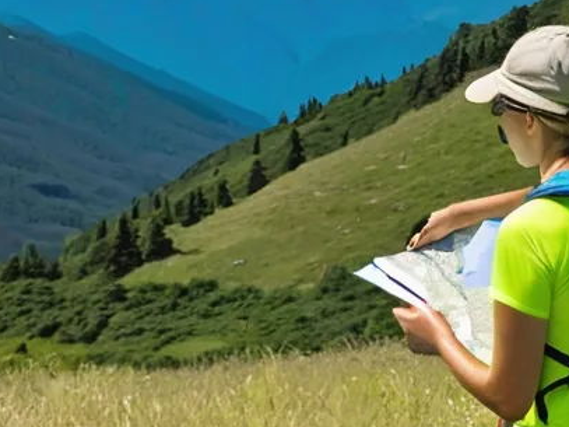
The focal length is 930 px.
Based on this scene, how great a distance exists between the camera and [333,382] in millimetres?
6503

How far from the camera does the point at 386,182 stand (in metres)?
54.7

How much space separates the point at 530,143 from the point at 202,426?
94.3 inches

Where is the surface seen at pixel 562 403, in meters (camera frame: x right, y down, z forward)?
(0.74, 0.51, 2.46)

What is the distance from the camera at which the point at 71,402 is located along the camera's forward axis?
4998mm

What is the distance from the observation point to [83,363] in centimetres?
825

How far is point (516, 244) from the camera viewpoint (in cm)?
233

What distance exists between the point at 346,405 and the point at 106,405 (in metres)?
1.44

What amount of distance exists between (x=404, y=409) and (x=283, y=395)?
2.43 feet

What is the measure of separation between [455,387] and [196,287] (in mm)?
53889

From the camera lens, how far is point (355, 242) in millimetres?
48609

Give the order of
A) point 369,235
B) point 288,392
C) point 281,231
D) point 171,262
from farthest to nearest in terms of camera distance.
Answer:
point 171,262
point 281,231
point 369,235
point 288,392

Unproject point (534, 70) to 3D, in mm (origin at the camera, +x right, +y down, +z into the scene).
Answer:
(667, -379, 2479)

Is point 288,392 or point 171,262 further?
point 171,262

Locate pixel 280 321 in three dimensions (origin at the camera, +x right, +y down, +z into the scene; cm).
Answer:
(-21, 537, 4630)

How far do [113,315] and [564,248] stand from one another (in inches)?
2513

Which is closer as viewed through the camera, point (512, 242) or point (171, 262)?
point (512, 242)

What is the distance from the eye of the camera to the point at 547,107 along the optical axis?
8.15 feet

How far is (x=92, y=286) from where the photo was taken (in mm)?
77548

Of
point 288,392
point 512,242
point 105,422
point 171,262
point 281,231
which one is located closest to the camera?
point 512,242

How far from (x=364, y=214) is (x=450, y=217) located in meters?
48.7

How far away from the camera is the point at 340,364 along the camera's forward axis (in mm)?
8849
